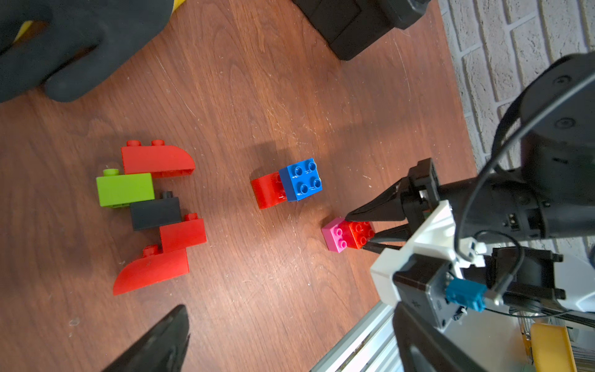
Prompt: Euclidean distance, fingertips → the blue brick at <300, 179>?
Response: 11.8 cm

